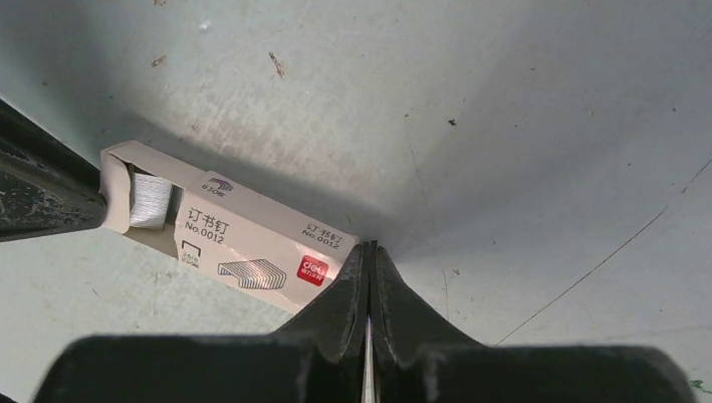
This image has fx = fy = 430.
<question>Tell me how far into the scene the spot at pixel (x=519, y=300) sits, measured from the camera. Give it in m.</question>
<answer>0.15 m</answer>
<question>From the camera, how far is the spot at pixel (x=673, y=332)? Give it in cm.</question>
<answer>14 cm</answer>
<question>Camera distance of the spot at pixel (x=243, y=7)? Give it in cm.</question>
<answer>12 cm</answer>
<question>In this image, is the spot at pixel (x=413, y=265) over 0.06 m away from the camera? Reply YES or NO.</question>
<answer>YES</answer>
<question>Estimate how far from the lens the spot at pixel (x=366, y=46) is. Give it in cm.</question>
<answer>12 cm</answer>
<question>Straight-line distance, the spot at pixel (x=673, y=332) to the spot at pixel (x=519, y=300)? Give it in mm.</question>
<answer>54 mm</answer>
